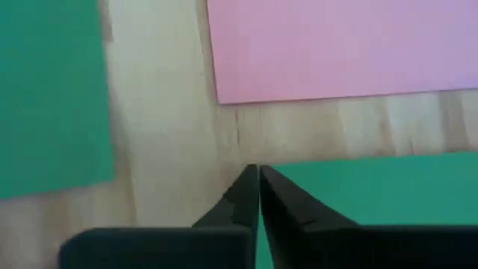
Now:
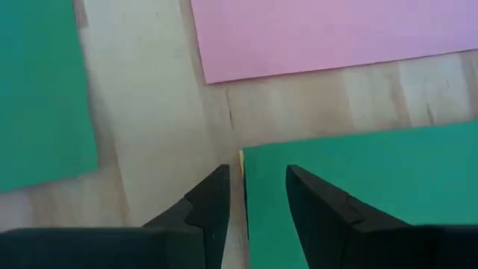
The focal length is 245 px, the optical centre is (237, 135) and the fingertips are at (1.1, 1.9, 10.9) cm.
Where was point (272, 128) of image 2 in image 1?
[274, 150]
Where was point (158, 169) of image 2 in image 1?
[168, 182]
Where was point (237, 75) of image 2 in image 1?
[247, 98]
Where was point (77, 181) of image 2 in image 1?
[87, 191]
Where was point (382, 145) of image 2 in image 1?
[370, 171]
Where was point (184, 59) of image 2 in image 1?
[199, 81]
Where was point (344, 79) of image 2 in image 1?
[340, 108]
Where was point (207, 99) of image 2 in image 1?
[218, 118]
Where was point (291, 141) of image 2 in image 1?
[291, 163]
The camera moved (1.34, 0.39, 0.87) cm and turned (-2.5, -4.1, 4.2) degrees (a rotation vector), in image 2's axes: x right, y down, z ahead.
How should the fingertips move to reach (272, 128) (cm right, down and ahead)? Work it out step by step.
Same point in image 1: (274, 150)
Lens distortion: small
Corrected for the turn = (274, 150) rotated by (2.5, 4.1, -4.2) degrees = (293, 136)
Disparity in x = 293 - 272 = 21 px
Pixels from centre = 293 - 237 = 56 px
Depth = (focal length * move right - pixels from centre * move ahead) / disparity = (245 * 1.34 - 56 * 0.87) / 21 = (328.3 - 48.72) / 21 = 279.58 / 21 = 13.3 cm
Right of the camera = (x - centre x) * depth / focal length = (272 - 237) * 13.3 / 245 = 1.9 cm
Down from the camera = (y - centre y) * depth / focal length = (128 - 135) * 13.3 / 245 = -0.4 cm
Offset = (right, down, depth) - fingertips = (1.9, -0.4, 13.3) - (1.1, 1.9, 10.9) = (0.8, -2.3, 2.4) cm
Between the fingers? no
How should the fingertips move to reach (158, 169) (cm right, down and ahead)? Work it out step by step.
Same point in image 1: (168, 182)
Lens distortion: small
Corrected for the turn = (168, 182) rotated by (2.5, 4.1, -4.2) degrees = (190, 174)
Disparity in x = 190 - 158 = 32 px
Pixels from centre = 190 - 237 = -47 px
Depth = (focal length * move right - pixels from centre * move ahead) / disparity = (245 * 1.34 - (-47) * 0.87) / 32 = (328.3 - (-40.89)) / 32 = 369.19 / 32 = 11.5 cm
Right of the camera = (x - centre x) * depth / focal length = (158 - 237) * 11.5 / 245 = -3.7 cm
Down from the camera = (y - centre y) * depth / focal length = (169 - 135) * 11.5 / 245 = 1.6 cm
Offset = (right, down, depth) - fingertips = (-3.7, 1.6, 11.5) - (1.1, 1.9, 10.9) = (-4.8, -0.3, 0.6) cm
Between the fingers? maybe
